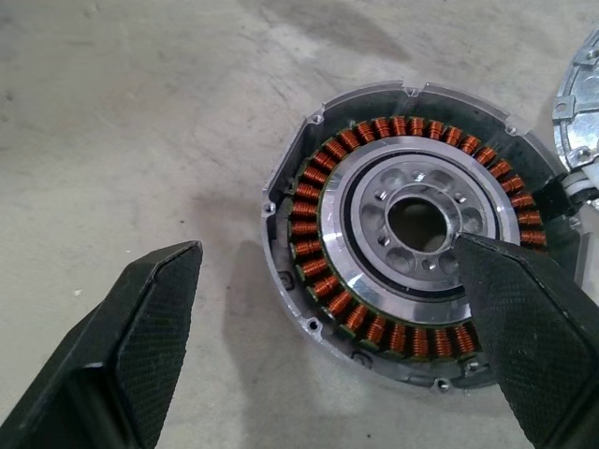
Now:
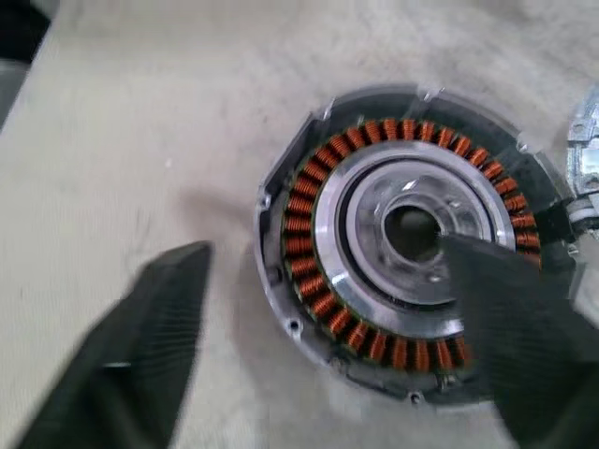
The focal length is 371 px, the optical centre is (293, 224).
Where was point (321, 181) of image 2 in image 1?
moved
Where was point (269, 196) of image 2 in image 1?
moved
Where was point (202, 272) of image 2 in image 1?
on the gripper
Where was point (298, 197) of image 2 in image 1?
moved
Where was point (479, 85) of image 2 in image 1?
hidden
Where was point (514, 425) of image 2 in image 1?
on the gripper
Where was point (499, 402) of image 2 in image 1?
on the gripper
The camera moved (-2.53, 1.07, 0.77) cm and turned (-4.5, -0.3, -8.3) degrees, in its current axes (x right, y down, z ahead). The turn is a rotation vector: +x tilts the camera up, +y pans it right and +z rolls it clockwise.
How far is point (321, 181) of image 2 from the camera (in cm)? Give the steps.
Same point in image 1: it moved, so can't triangulate
Depth ≈ 10.6 cm
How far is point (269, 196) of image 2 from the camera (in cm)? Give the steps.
Same point in image 1: it moved, so can't triangulate
Depth ≈ 10.5 cm
